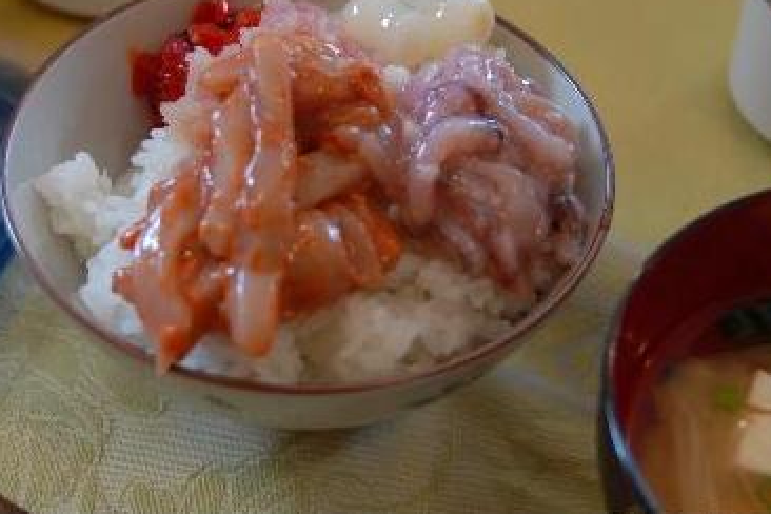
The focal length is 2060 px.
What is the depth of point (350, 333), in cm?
38.0
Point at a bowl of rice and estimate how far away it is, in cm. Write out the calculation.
Position in the image: (306, 188)
Endpoints: (3, 180), (609, 196)
Apparent size = √((609 - 3)² + (196 - 180)²) = 606 px
Real size ≈ 11.4 cm
Distance = focal length · real size / apparent size = 2060 · 11.4 / 606 = 38.8 cm
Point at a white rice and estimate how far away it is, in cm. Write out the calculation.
Position in the image: (304, 342)
Endpoints: (34, 186), (472, 346)
Apparent size = √((472 - 34)² + (346 - 186)²) = 466 px
Real size ≈ 8.8 cm
Distance = focal length · real size / apparent size = 2060 · 8.8 / 466 = 38.9 cm
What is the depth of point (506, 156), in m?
0.39
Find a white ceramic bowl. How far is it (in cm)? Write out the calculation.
Position in the image: (121, 125)
Endpoints: (15, 116), (576, 281)
Apparent size = √((576 - 15)² + (281 - 116)²) = 585 px
Real size ≈ 12.0 cm
Distance = focal length · real size / apparent size = 2060 · 12.0 / 585 = 42.3 cm
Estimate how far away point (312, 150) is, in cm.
38.8
